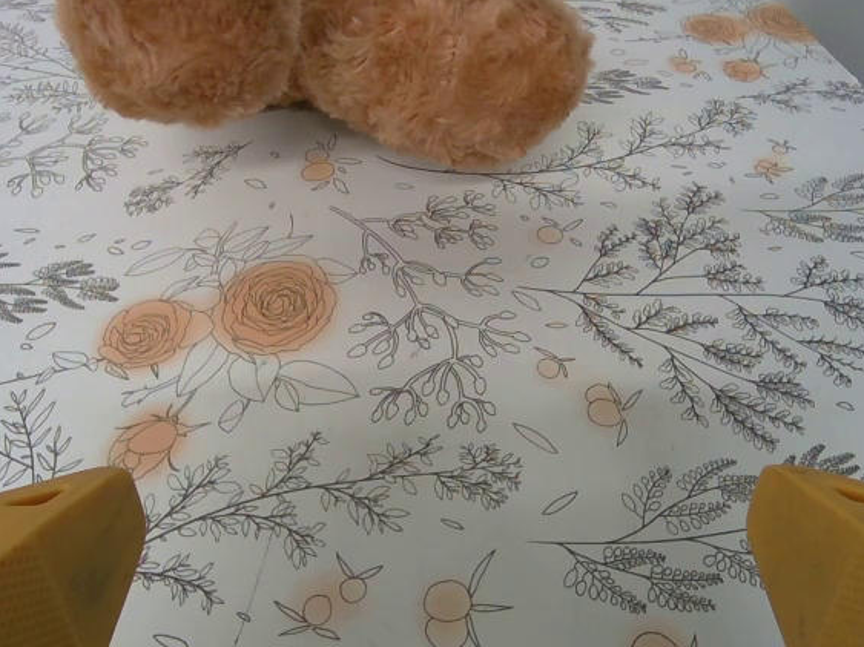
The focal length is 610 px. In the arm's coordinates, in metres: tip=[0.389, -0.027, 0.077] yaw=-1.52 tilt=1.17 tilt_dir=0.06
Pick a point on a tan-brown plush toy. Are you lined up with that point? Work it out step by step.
Tan-brown plush toy: pixel (203, 17)
Where the gripper would land if lowered straight down: (452, 599)
Error right in the picture ≈ -0.055 m
Error up in the picture ≈ 0.102 m
Picture right, in the arm's axes = (cos(yaw), sin(yaw)) = (cos(-1.52), sin(-1.52)) = (0.051, -0.999)
Picture up, in the arm's axes = (-sin(yaw), cos(yaw)) = (0.999, 0.051)
Move = error right · picture right + error up · picture up = -0.055 · (0.051, -0.999) + 0.102 · (0.999, 0.051) = (0.099, 0.060) m
New position = tip + move = (0.389, -0.027) + (0.099, 0.060) = (0.488, 0.033) m
Length of the move = √(0.099² + 0.060²) = 0.116 m
Lined up (within 0.02 m)? 0.116 ≥ 0.02, so no
